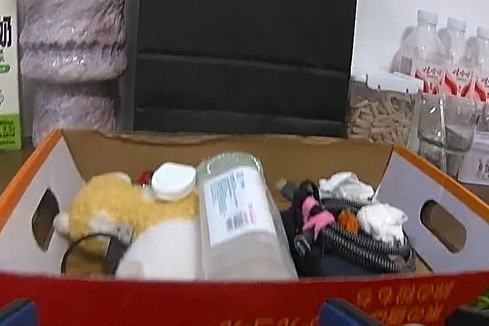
To drop the yellow plush toy out of the shot soonest, which way should the camera pan, right or left?
a: left
b: right
=> b: right
Would pulling the yellow plush toy to the right bring it closer to the centre of the photo?
a: no
b: yes
=> b: yes
